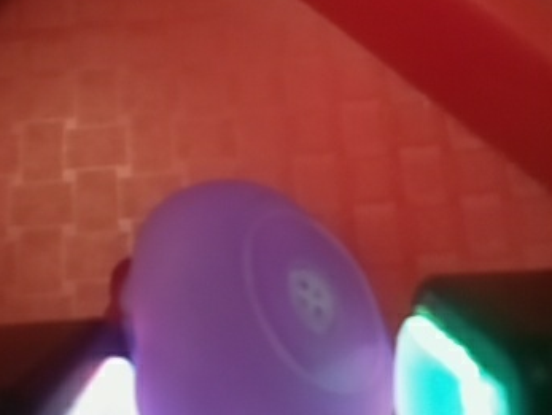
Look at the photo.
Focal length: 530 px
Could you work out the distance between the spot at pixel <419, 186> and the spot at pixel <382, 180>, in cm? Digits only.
0.6
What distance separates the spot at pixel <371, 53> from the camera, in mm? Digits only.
86
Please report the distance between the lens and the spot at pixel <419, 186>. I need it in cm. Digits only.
8.2
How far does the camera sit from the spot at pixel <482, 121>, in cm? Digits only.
8.2
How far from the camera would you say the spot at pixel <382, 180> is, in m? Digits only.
0.082
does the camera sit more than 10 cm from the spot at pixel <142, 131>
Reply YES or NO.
NO
